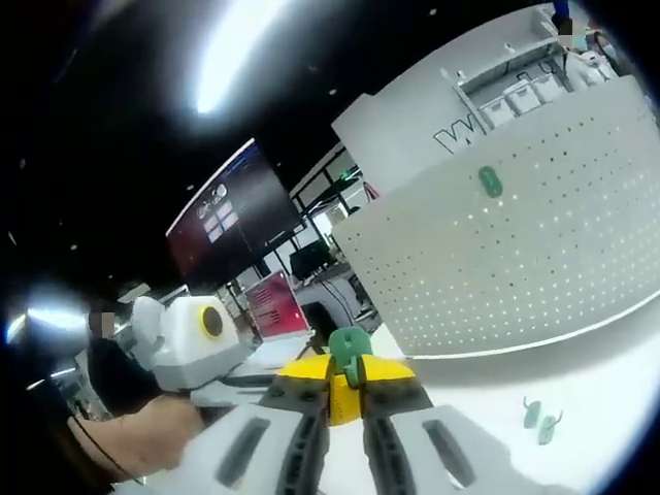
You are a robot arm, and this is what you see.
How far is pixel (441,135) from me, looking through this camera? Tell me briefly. Roughly 85.6in from the viewpoint.
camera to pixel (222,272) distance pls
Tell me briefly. Depth: 27.7in.
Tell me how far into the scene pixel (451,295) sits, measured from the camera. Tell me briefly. It's roughly 13.7in from the lens.
